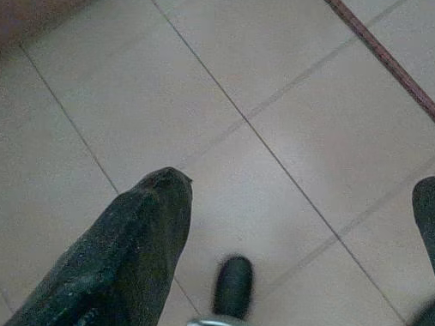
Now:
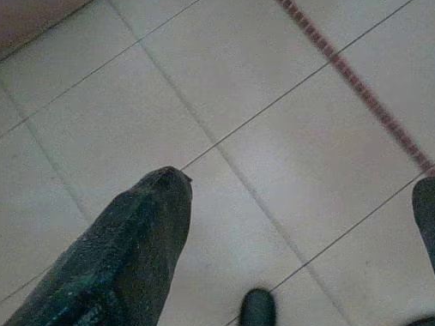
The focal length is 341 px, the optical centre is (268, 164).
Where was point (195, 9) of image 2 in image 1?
out of view
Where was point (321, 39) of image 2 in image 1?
[347, 12]
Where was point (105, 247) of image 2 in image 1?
on the gripper
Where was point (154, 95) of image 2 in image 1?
[182, 70]
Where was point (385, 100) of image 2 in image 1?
[413, 73]
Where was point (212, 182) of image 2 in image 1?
[240, 155]
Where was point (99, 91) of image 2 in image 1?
[128, 67]
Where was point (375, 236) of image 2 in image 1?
[404, 208]
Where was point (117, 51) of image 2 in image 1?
[145, 27]
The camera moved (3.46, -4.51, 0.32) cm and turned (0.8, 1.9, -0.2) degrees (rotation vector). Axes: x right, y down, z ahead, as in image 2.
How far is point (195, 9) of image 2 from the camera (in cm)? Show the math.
Match in image 1: out of view, so can't triangulate
Depth by eye ≈ 76.4 cm
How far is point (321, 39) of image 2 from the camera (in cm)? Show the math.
Match in image 1: (347, 12)
Lens distortion: small
With the camera's turn undone = (347, 12) rotated by (-0.8, -1.9, 0.2) degrees = (335, 19)
Disparity in y = 19 - 39 = -20 px
Pixels from centre = 19 - 164 = -145 px
Depth = (focal length · move down - pixels from centre · move ahead) / disparity = (341 · (-4.51) - (-145) · 0.32) / (-20) = (-1537.91 - (-46.4)) / (-20) = -1491.51 / (-20) = 74.6 cm
